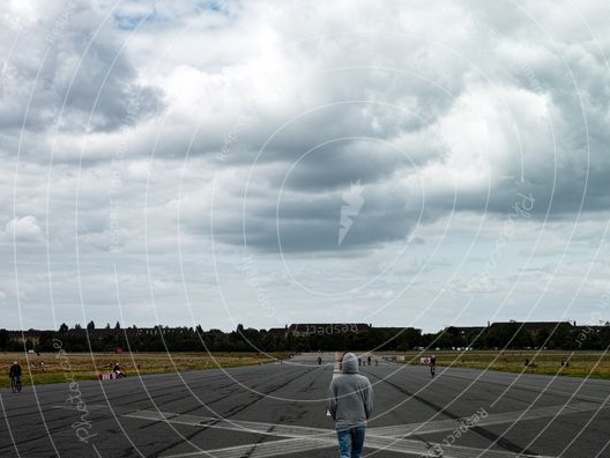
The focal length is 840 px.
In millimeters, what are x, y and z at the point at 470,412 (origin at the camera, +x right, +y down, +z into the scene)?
(5295, 5849, 26421)

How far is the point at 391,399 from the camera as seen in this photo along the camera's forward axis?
3365 cm

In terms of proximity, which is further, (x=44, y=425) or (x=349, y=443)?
(x=44, y=425)

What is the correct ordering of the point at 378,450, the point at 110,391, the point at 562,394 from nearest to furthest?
the point at 378,450 < the point at 562,394 < the point at 110,391

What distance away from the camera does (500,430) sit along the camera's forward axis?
20112 millimetres

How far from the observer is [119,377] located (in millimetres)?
67766

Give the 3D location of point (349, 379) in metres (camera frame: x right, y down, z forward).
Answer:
(0.63, 2.13, 11.76)

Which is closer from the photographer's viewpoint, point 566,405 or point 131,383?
point 566,405

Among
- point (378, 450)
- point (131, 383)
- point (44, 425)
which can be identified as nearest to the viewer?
point (378, 450)

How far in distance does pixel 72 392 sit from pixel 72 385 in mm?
8254

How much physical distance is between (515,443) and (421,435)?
8.53 feet

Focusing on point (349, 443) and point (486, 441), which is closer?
point (349, 443)

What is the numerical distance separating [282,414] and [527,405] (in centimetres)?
931

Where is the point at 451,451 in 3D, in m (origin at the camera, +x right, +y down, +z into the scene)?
(2.78, 4.23, 15.72)

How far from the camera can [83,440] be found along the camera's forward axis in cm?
1916

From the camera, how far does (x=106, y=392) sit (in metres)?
43.6

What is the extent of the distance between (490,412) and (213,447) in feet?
40.2

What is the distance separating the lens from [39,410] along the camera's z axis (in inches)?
1205

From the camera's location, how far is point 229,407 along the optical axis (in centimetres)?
3005

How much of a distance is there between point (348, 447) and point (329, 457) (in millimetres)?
4115

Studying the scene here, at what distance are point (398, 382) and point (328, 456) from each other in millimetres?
37760

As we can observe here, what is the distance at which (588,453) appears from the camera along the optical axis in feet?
49.9

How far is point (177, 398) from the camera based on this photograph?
37297 millimetres
